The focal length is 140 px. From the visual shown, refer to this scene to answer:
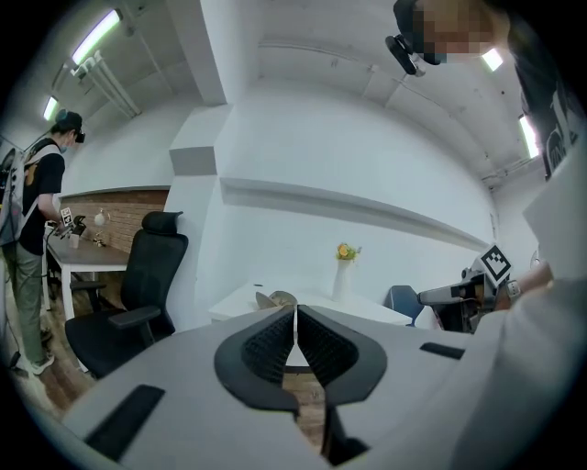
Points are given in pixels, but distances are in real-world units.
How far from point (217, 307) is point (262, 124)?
4.608 ft

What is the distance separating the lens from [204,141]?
774 millimetres

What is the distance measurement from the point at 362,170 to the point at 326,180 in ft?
1.180

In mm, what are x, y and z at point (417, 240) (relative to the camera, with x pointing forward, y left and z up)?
(1195, -1339, -65)

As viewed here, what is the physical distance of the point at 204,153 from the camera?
796 millimetres

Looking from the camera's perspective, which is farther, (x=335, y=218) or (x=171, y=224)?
(x=335, y=218)

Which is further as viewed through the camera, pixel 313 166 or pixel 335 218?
pixel 335 218

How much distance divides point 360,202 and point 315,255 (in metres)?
0.594

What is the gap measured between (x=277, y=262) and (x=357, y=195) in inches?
31.91

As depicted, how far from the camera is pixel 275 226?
1.075m

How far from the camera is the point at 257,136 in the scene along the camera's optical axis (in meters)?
1.014

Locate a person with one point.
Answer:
[36, 238]

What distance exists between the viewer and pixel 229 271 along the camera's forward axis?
98.5cm

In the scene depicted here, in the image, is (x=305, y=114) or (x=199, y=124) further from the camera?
(x=305, y=114)

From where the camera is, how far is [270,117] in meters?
1.063

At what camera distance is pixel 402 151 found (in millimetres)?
1161

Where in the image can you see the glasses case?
[275,299]

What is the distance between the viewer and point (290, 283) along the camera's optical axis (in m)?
1.012

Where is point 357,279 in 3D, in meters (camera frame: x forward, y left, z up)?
(1.066, -0.533, -0.372)
